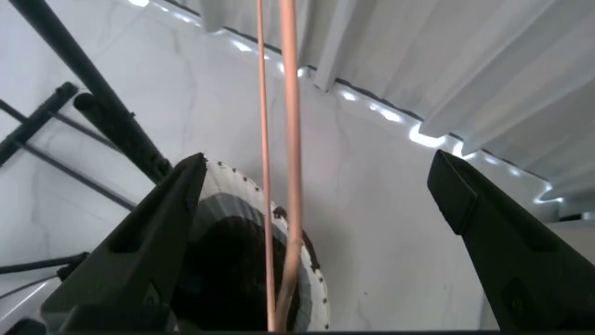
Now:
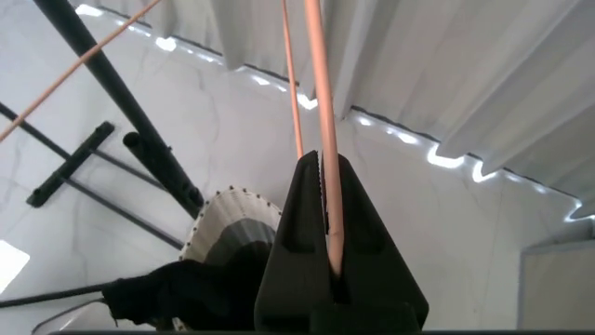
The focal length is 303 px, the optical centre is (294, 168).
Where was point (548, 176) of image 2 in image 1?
[524, 159]
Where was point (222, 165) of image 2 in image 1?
[198, 135]
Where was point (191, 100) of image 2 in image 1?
[164, 64]
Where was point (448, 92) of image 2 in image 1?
[436, 69]
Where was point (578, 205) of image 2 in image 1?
[548, 187]
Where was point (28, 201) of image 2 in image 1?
out of view
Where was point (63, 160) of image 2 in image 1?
[18, 123]
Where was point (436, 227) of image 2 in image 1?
[414, 206]
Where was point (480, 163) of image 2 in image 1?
[460, 143]
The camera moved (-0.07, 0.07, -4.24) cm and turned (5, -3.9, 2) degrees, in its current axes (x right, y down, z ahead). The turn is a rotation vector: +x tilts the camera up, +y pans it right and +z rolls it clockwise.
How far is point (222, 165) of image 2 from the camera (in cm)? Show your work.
In image 1: (198, 135)
Lens distortion: small
Corrected for the turn = (198, 135) rotated by (-5, 3.9, -2) degrees = (220, 165)
Shift in x = 220 - 222 = -2 px, too small to triangulate
Depth ≈ 122.3 cm
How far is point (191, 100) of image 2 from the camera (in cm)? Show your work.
In image 1: (164, 64)
Lens distortion: small
Corrected for the turn = (164, 64) rotated by (-5, 3.9, -2) degrees = (188, 99)
Shift in x = 188 - 191 = -3 px, too small to triangulate
Depth ≈ 135.0 cm
